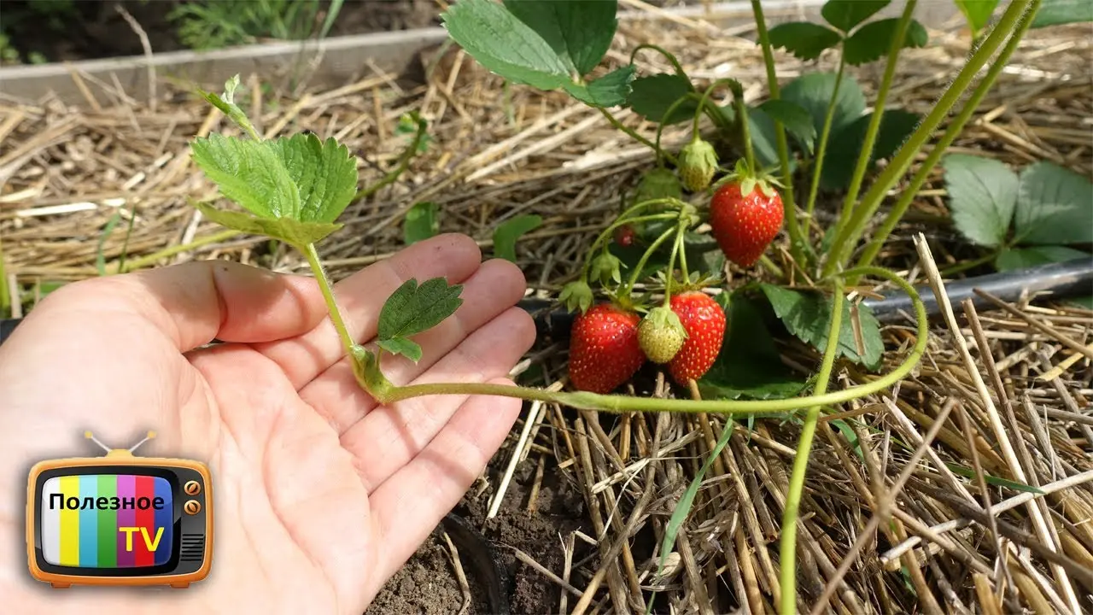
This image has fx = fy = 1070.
**Give me the depth of the green grass blade at (686, 505). I need it in m. Number only.**
0.283

**How much is the width of the green stem at (652, 403), in m? Number only.**
0.003

**how far away is the green stem at (652, 403) from the green grass blade at (686, 505)
I need it in m. Number only.**
0.033

**Give an estimate of the overall length of the red ripe strawberry at (698, 335). I need it in m. Number only.**
0.028

